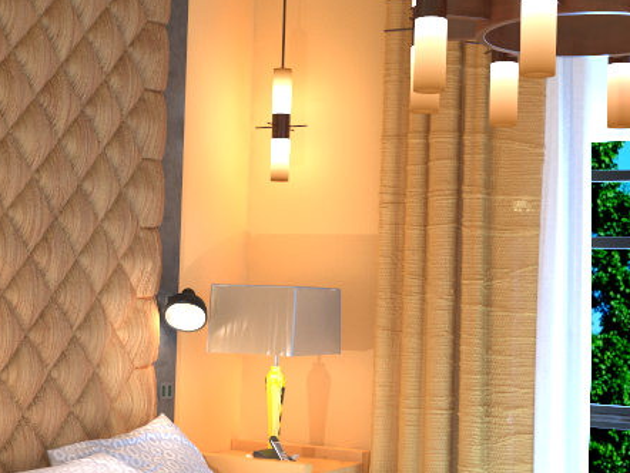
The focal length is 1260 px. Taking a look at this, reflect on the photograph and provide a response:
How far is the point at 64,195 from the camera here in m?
4.75

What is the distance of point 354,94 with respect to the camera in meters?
6.04

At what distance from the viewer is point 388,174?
5.73 m

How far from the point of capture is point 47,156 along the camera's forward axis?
4.70 meters

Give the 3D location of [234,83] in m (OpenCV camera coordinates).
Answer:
(-0.39, -0.75, 6.14)

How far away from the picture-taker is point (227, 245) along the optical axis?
608 centimetres

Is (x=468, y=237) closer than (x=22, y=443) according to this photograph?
No

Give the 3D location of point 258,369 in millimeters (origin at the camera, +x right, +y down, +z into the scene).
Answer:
(-277, 651, 6171)

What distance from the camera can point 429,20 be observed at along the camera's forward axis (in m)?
3.46

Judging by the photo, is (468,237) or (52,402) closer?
(52,402)

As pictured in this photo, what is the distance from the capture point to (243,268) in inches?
245

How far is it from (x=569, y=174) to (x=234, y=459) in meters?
1.88

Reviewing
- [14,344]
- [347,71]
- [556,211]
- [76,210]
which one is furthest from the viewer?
[347,71]

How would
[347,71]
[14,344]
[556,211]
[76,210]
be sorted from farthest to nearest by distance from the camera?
[347,71] → [556,211] → [76,210] → [14,344]

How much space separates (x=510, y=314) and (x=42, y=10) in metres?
2.35

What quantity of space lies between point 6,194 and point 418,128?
200 cm

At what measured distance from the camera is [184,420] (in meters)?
5.72

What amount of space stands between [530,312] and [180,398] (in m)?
1.60

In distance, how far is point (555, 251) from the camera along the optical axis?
5422 mm

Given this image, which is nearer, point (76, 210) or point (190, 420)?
point (76, 210)

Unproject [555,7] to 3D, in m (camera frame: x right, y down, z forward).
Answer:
(0.60, -0.57, 3.20)

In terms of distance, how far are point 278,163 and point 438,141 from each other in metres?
0.78

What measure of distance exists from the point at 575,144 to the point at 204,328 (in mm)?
1864
